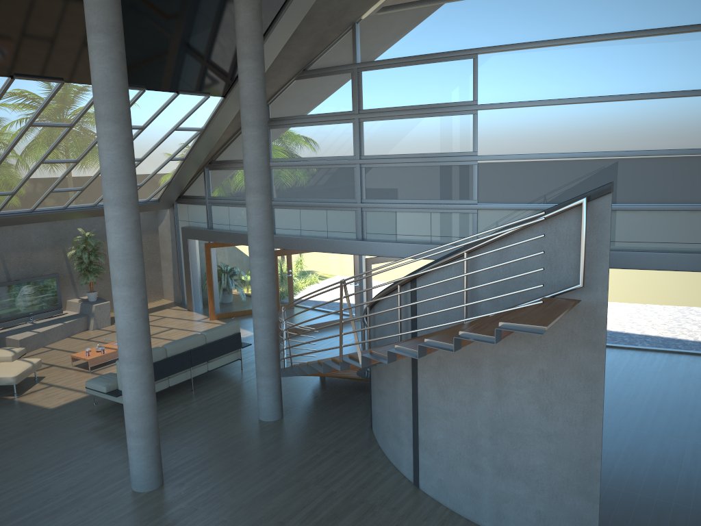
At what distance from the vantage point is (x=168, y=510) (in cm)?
696

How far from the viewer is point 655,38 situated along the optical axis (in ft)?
31.3

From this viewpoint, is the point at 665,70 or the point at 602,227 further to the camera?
the point at 665,70

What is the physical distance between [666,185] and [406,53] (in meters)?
5.11

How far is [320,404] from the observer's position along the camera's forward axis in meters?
9.86

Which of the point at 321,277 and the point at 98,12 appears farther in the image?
the point at 321,277

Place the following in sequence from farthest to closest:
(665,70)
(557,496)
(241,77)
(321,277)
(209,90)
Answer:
(321,277) → (209,90) → (665,70) → (241,77) → (557,496)

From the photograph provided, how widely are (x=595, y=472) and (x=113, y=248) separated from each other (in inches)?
217

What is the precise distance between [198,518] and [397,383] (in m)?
2.75

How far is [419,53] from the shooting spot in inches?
444

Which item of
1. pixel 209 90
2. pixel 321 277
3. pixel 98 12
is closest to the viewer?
pixel 98 12

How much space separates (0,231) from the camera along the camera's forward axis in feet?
45.7

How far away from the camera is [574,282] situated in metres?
5.42

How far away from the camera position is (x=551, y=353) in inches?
222

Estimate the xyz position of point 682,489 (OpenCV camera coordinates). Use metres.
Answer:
(3.87, 2.63, 7.06)

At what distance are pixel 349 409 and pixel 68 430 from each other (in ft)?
14.0

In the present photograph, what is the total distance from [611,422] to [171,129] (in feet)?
32.2

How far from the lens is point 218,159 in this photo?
49.3 feet

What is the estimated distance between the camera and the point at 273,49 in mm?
11205

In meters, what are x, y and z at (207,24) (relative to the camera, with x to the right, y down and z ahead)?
(-2.28, -3.80, 9.69)

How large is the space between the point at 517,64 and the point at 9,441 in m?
10.0

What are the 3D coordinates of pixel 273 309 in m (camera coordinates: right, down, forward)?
(-1.15, 0.69, 9.05)

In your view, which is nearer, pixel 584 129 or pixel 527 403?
pixel 527 403
